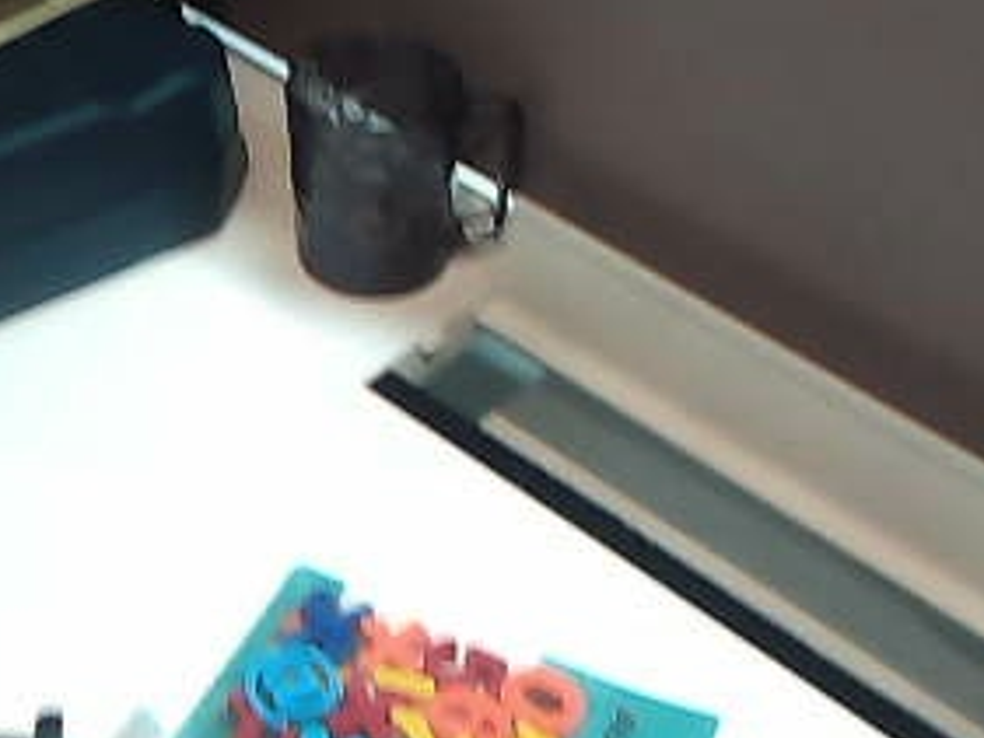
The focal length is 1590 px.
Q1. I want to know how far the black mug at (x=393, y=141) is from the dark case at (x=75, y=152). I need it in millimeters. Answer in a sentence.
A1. It comes to 134 millimetres.

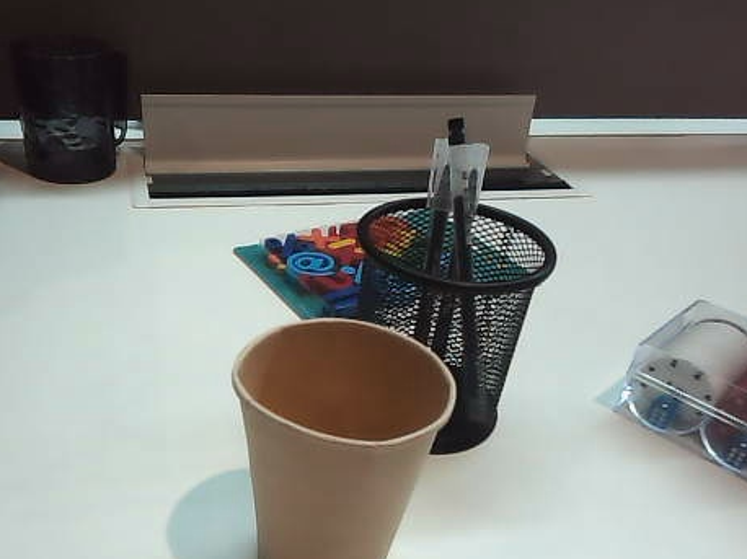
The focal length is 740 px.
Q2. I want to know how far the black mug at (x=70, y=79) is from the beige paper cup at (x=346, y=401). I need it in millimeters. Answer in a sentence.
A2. It comes to 407 millimetres.

